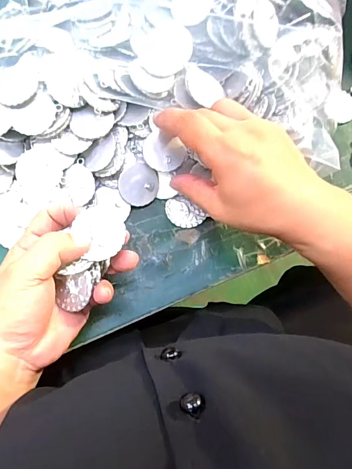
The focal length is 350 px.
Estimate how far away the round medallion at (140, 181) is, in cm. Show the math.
Edges: (138, 161), (138, 207)
Actual span ≈ 4.1 cm
Apparent span = 207 - 161 = 46 px
Depth = focal length * actual span / apparent span = 350 * 4.1 / 46 = 31.2 cm
